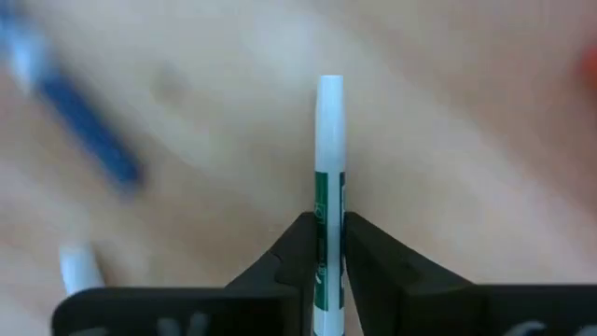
If I'm looking through this camera, how far away is the green marker at pixel column 328, row 177, in cm? Return JSON.
Answer:
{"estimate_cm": 10.3}
In the image seen by the wrist camera, must the arm shift upward or downward to aim at the green marker at pixel column 328, row 177? Return JSON.
Answer:
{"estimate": "up"}
